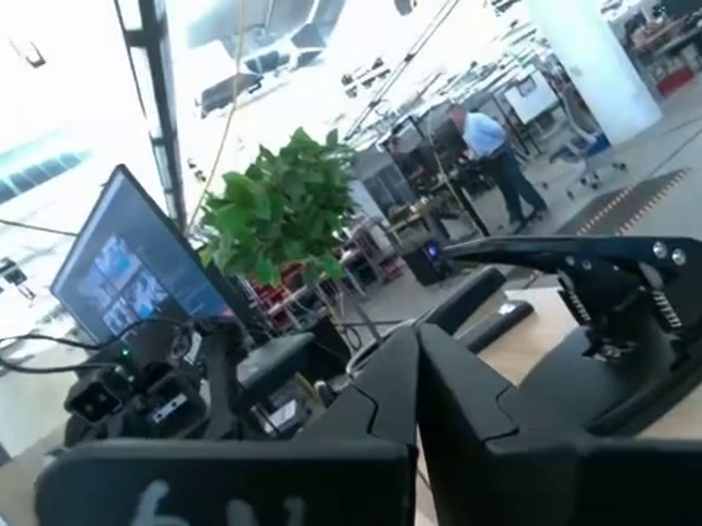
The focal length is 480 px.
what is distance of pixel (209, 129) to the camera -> 398 cm
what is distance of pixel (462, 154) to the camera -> 433 cm
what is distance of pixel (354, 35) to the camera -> 430 cm
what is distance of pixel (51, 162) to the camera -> 373 cm
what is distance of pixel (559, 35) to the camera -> 431 cm
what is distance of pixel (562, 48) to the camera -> 432 cm
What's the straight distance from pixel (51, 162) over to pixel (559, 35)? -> 445 cm
